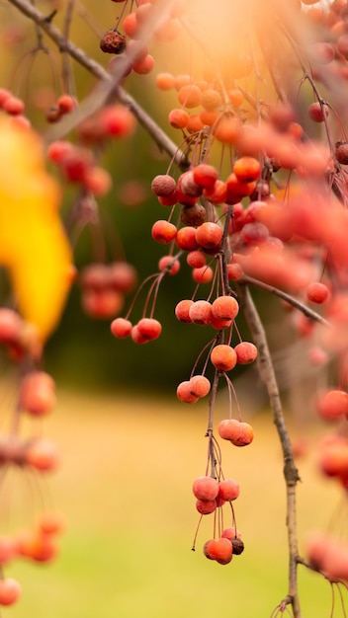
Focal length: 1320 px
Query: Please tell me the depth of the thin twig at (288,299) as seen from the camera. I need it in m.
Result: 0.519 meters
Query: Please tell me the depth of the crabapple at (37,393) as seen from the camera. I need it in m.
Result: 0.352 meters
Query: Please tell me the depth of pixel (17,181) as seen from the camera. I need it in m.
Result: 0.289 meters
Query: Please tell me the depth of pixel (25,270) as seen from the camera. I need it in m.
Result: 0.292 meters
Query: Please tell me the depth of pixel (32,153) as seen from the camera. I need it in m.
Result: 0.291 meters
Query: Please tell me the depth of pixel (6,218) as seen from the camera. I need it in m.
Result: 0.290 meters
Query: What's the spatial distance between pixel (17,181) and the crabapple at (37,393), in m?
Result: 0.081 meters
